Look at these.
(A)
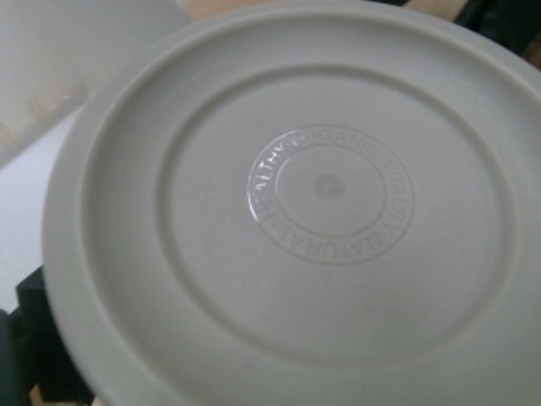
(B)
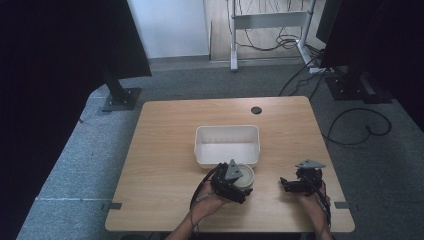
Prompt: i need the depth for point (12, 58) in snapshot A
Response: 20.8 cm

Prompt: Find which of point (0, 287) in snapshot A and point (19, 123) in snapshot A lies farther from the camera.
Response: Point (19, 123) in snapshot A

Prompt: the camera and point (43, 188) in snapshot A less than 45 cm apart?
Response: Yes

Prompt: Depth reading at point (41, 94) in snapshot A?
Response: 22.7 cm

